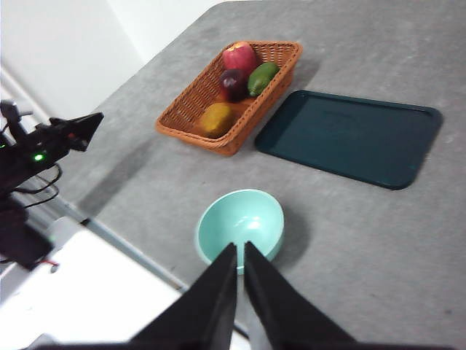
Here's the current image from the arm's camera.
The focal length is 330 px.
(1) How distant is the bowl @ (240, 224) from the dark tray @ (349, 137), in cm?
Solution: Around 22.8 cm
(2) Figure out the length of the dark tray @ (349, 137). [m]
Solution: Around 0.271 m
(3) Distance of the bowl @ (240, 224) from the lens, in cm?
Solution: Around 48.2 cm
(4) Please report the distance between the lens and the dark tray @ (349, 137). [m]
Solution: Around 0.534 m
